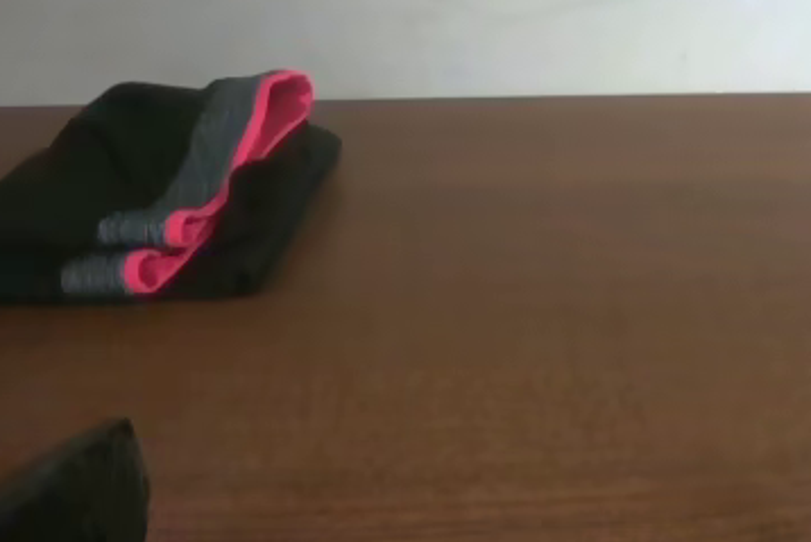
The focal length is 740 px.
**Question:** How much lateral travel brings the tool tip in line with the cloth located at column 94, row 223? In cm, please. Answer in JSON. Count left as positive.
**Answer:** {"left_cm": 22.6}

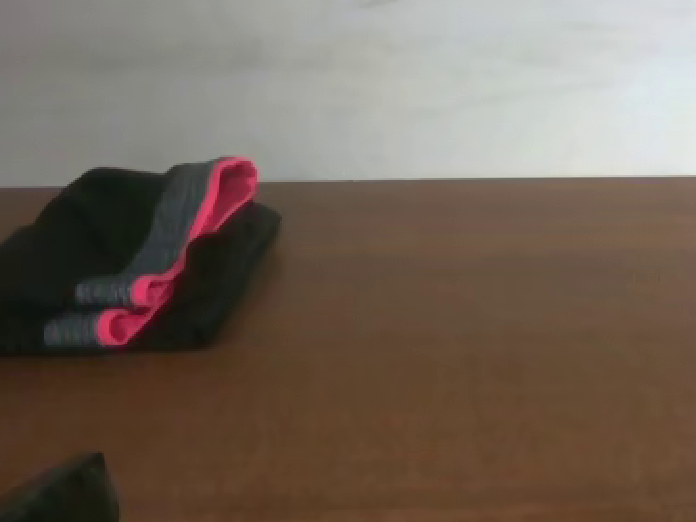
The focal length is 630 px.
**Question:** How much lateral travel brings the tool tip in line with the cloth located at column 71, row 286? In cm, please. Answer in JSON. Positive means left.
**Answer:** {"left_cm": 22.6}

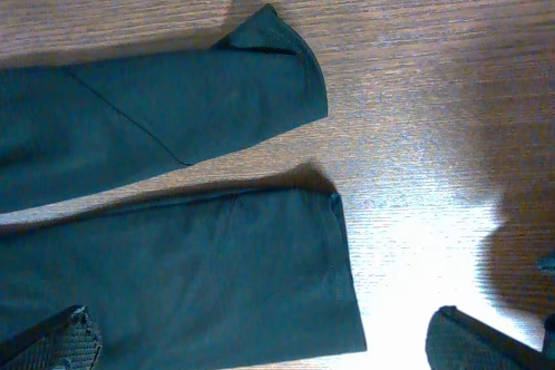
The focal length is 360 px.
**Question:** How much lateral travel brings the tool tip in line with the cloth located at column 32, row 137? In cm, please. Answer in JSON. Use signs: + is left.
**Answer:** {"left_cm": 15.0}

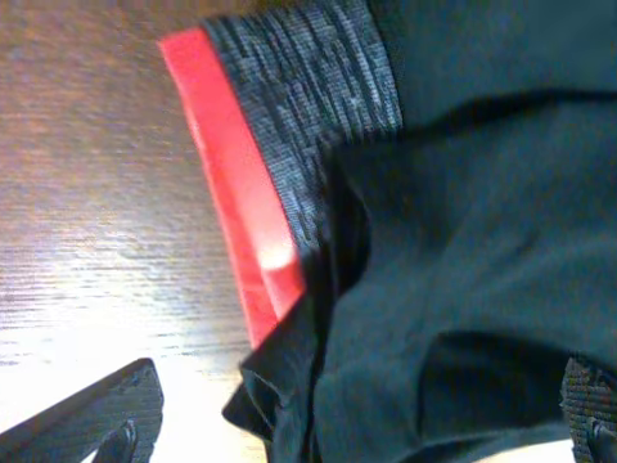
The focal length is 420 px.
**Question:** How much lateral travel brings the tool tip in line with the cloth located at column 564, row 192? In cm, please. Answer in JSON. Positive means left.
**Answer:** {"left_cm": -7.1}

